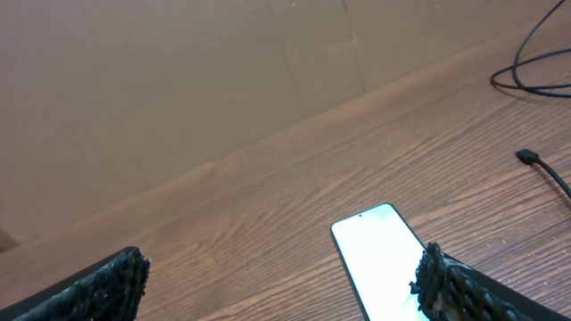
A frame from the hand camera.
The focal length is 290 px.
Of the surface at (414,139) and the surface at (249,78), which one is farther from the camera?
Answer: The surface at (249,78)
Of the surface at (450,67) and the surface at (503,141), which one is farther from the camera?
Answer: The surface at (450,67)
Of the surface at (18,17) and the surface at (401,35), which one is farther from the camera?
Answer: The surface at (401,35)
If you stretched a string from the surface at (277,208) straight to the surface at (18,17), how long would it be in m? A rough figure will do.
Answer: 0.52 m
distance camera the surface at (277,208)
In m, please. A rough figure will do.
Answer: 0.41 m
